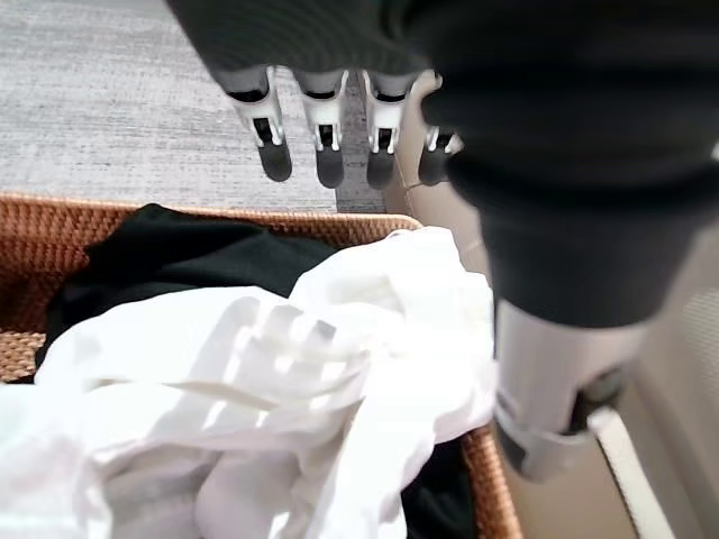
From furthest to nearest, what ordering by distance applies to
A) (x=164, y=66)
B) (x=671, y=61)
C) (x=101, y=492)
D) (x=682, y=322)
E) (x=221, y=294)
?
(x=164, y=66) > (x=682, y=322) > (x=221, y=294) > (x=101, y=492) > (x=671, y=61)

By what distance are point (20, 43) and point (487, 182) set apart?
1.081 meters

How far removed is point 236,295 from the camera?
18.4 centimetres

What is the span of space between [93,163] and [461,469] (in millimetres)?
698

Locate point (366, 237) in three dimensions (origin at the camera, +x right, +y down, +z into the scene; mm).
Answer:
(-1, -46, 309)

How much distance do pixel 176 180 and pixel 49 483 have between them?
573mm

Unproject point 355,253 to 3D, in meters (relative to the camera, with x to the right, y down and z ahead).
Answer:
(-0.009, -0.026, 0.250)

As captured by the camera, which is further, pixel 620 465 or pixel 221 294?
pixel 620 465

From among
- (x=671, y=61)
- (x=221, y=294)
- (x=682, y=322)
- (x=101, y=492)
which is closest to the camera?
(x=671, y=61)

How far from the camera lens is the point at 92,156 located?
580mm

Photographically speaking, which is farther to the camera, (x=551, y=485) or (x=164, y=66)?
(x=164, y=66)

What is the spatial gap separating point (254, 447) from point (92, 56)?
3.105 ft

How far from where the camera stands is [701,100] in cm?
4.4

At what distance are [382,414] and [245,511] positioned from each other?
0.070 metres

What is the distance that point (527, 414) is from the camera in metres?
0.077

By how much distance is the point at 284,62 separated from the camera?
2.92 inches

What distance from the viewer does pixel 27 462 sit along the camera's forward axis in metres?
0.125

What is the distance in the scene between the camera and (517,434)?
0.082m

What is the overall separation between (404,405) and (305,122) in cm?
74.0

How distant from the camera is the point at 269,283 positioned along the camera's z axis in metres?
0.261

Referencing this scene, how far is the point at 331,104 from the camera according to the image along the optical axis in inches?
5.00

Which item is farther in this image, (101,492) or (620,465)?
(620,465)

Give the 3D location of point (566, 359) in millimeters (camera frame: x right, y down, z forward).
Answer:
(37, 13, 66)
